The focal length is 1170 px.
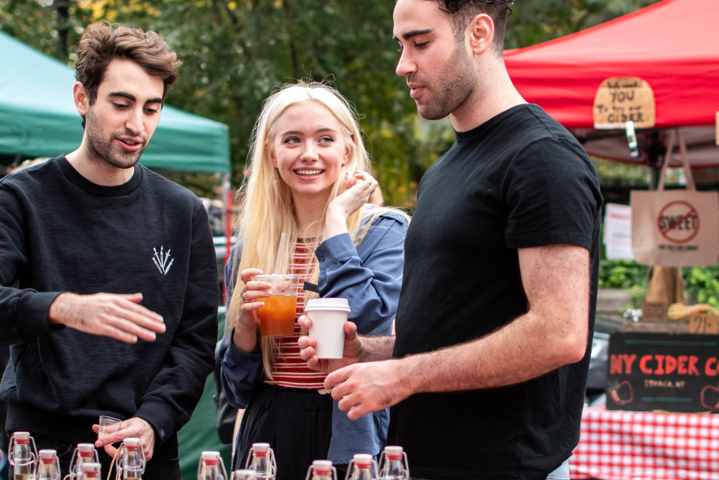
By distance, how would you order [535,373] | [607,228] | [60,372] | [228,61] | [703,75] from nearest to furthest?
[535,373] → [60,372] → [703,75] → [607,228] → [228,61]

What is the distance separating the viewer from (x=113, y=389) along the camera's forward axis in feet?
9.22

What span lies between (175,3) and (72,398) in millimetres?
11835

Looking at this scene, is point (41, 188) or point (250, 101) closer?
point (41, 188)

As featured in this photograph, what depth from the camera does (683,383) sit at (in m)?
5.76

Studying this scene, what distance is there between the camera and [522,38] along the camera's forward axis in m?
14.3

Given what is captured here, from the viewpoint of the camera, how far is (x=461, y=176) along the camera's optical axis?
2.38m

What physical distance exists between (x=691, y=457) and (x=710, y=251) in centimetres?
149

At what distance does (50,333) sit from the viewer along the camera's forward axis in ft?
8.91

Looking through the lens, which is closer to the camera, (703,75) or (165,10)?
(703,75)

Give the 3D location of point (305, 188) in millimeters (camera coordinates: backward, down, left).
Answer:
(-2936, -127, 135)

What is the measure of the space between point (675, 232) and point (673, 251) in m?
0.11

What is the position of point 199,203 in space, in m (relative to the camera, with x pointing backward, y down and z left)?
(-3.07, -0.09, 0.42)

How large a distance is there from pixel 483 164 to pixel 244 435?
1012 mm

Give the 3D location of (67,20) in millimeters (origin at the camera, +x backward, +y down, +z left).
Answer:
(-11006, -2055, 2733)

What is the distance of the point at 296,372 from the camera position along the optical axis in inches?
111

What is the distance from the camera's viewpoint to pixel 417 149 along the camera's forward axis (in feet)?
56.6

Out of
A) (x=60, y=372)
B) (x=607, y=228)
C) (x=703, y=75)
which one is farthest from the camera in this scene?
(x=607, y=228)

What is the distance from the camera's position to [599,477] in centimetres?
573

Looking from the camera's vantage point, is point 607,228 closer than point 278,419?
No

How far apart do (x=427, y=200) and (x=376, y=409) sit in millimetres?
521

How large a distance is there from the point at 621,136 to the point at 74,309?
5461 mm

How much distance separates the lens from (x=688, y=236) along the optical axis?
6.59 meters
